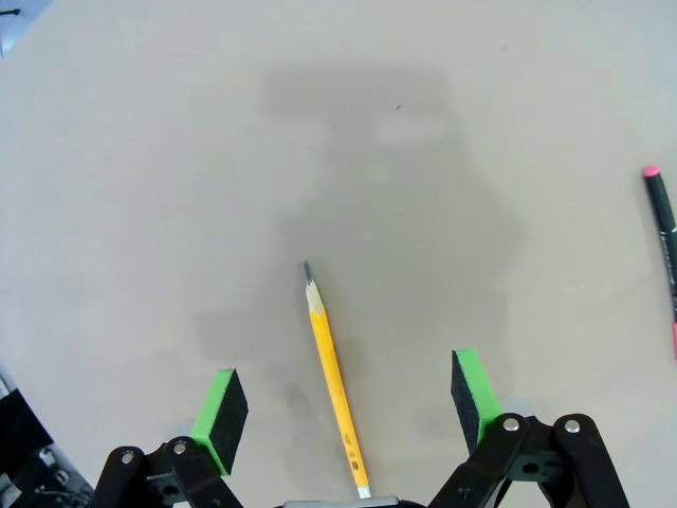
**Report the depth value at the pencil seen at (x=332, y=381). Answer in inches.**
7.4 in.

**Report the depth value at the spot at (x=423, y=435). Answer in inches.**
7.9 in.

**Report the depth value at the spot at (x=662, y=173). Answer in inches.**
5.8 in.

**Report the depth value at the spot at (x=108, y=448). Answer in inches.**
9.3 in.

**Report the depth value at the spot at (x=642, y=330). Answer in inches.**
6.8 in.

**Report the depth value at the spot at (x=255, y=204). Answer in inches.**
6.8 in.

